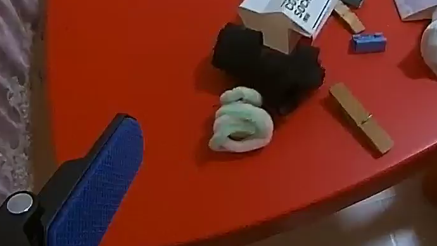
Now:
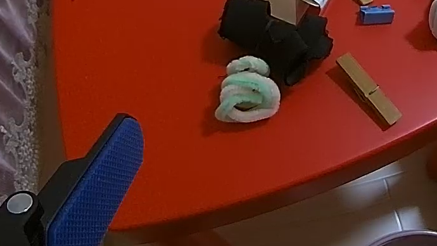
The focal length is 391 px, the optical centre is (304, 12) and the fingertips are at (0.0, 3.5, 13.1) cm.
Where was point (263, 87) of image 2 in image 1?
[256, 118]
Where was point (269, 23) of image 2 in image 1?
[262, 53]
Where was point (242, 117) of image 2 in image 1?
[235, 147]
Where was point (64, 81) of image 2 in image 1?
[59, 106]
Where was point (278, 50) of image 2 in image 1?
[271, 80]
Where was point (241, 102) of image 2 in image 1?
[234, 132]
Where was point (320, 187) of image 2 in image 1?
[315, 214]
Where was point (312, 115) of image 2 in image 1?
[305, 144]
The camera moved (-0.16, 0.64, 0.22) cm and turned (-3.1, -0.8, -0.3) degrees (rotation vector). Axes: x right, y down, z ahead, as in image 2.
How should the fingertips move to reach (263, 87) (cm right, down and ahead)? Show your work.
Same point in image 1: (256, 118)
Lens distortion: small
Without the rotation = (256, 118) rotated by (3.1, 0.8, 0.3) degrees = (262, 95)
Shift in y = 95 − 87 = 8 px, too small to triangulate
Depth by eye ≈ 23.4 cm
Right of the camera = (x − centre x) × depth / focal length = (263 − 304) × 23.4 / 391 = -2.5 cm
Down from the camera = (y − centre y) × depth / focal length = (87 − 12) × 23.4 / 391 = 4.5 cm
Offset = (right, down, depth) − fingertips = (-2.5, 4.5, 23.4) − (0.0, 3.5, 13.1) = (-2.5, 1.0, 10.3) cm
Between the fingers? no
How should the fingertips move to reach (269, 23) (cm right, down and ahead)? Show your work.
Same point in image 1: (262, 53)
Lens distortion: small
Without the rotation = (262, 53) rotated by (3.1, 0.8, 0.3) degrees = (268, 31)
Shift in y = 31 − 23 = 8 px, too small to triangulate
Depth by eye ≈ 26.2 cm
Right of the camera = (x − centre x) × depth / focal length = (269 − 304) × 26.2 / 391 = -2.3 cm
Down from the camera = (y − centre y) × depth / focal length = (23 − 12) × 26.2 / 391 = 0.7 cm
Offset = (right, down, depth) − fingertips = (-2.3, 0.7, 26.2) − (0.0, 3.5, 13.1) = (-2.3, -2.8, 13.1) cm
Between the fingers? no
